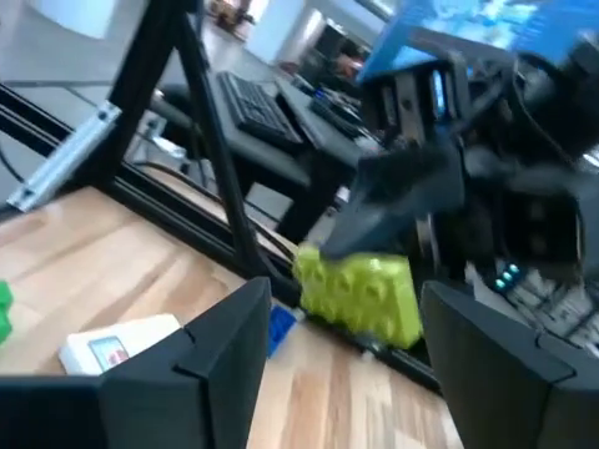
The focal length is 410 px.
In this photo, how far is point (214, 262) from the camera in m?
0.526

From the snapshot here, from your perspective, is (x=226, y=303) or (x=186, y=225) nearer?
(x=226, y=303)

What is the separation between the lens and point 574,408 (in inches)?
2.05

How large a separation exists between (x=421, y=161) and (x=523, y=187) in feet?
0.190

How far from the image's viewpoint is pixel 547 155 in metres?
0.245

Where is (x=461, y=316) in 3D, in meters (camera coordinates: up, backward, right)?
(-0.019, -0.082, 0.033)

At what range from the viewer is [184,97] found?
69.9 centimetres

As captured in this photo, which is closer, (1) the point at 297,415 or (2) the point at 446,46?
(2) the point at 446,46

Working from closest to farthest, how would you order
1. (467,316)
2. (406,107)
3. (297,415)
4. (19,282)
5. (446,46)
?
(467,316) < (446,46) < (406,107) < (19,282) < (297,415)

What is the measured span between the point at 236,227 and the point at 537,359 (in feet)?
1.505

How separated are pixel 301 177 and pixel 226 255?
338 millimetres

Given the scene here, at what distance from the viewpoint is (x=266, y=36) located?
398.7cm

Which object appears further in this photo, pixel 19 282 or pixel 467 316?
pixel 19 282

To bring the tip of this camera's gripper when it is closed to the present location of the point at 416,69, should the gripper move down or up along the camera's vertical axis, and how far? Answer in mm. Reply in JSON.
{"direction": "up", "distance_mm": 99}

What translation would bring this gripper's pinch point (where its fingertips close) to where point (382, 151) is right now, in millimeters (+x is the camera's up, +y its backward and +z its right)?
(59, -114, 33)

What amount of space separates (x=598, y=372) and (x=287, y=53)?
14.110 ft

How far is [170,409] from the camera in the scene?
4.8 cm

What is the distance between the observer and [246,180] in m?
0.812

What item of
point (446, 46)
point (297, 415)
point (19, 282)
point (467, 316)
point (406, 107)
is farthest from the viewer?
point (297, 415)

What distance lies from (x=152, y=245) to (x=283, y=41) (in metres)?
3.963

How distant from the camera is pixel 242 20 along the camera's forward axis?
13.120ft

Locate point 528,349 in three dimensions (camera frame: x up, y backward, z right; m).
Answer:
(-0.021, -0.067, 0.038)

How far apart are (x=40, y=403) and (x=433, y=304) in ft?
0.268

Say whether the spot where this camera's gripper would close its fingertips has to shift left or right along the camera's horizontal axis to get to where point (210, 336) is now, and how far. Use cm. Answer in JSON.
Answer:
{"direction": "left", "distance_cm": 2.9}

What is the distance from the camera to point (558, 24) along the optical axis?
2.264ft

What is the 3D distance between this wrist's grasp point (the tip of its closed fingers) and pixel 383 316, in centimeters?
5.7

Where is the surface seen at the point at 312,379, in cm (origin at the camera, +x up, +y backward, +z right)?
(-17.0, -44.3, 1.5)
